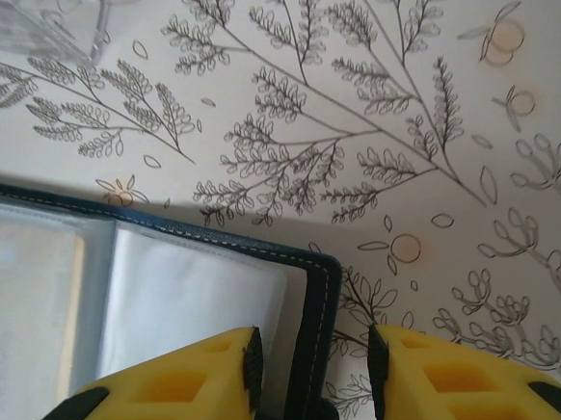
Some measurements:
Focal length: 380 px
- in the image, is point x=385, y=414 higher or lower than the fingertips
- lower
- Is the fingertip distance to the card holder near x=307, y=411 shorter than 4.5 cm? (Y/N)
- Y
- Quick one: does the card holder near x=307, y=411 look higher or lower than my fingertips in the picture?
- lower
